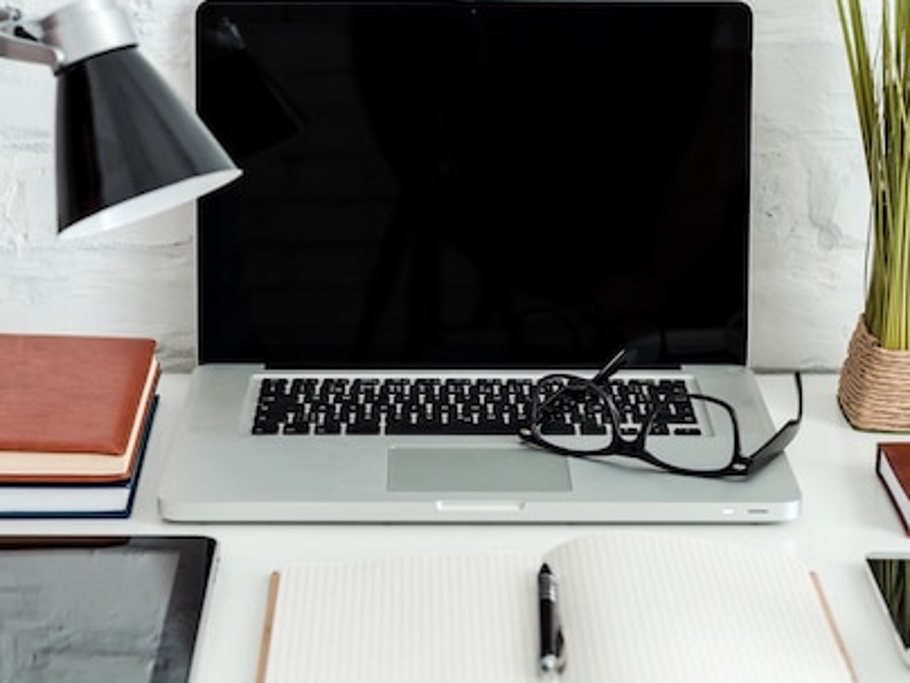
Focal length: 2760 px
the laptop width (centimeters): 35
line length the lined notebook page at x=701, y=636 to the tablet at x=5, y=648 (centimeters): 35
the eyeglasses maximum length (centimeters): 15
